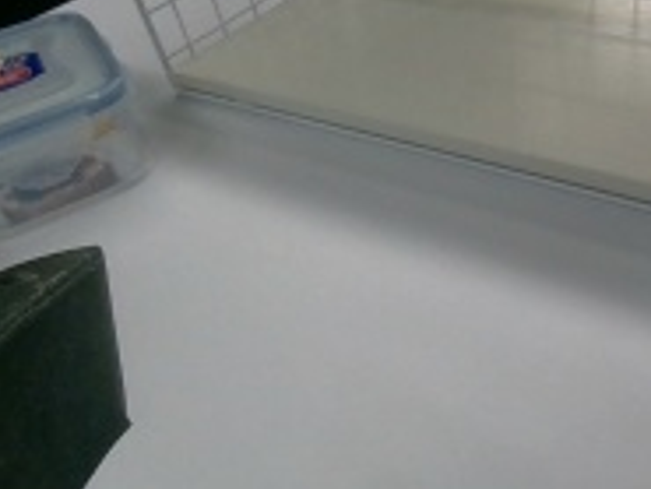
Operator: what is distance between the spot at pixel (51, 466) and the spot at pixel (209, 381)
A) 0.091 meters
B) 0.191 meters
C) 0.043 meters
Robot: B
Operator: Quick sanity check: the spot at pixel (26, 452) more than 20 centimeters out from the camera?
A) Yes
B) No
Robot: B
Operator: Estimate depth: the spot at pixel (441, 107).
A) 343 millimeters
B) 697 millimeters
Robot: A
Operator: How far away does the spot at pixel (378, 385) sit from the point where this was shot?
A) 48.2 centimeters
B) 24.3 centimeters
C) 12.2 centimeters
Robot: B
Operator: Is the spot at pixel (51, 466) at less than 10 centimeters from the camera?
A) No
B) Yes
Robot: B
